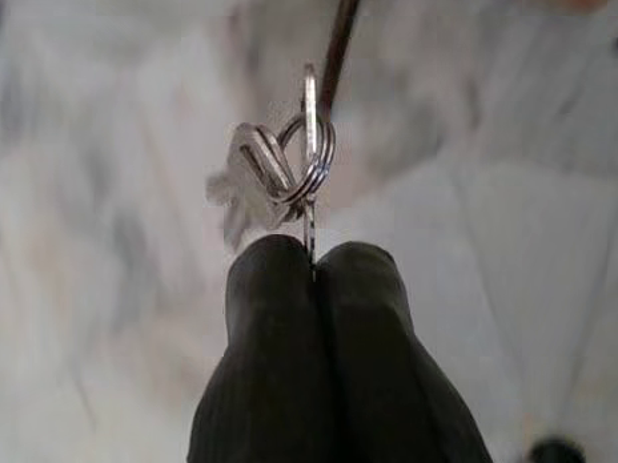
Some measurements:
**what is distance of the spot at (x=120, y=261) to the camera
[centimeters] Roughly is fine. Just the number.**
66

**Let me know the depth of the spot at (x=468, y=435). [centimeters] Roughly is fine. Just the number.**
6

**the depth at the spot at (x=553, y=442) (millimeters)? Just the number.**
640

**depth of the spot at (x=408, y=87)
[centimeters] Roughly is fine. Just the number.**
73

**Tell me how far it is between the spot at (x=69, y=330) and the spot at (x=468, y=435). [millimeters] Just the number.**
662

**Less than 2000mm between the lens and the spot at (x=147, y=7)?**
Yes.

